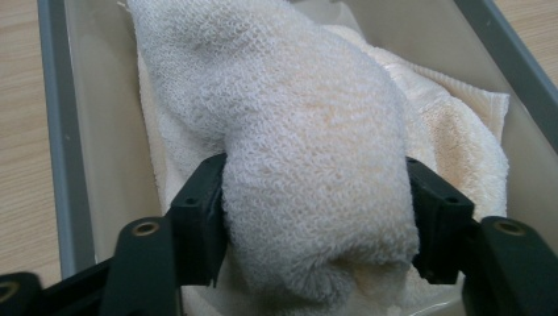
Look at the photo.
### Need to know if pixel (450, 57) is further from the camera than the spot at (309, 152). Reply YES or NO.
YES

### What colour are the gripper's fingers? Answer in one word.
Black

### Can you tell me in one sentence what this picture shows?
A black gripper is holding a pale, fluffy cloth inside a grey-rimmed container on a wood-look surface.

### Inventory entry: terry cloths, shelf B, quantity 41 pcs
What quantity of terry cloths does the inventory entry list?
41 pcs

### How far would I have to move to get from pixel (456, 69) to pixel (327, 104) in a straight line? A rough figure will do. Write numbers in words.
Eleven centimetres

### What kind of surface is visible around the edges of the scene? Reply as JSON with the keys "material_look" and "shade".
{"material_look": "wood grain", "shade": "light brown"}

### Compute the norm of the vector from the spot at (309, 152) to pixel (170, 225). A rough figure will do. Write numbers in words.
Four centimetres

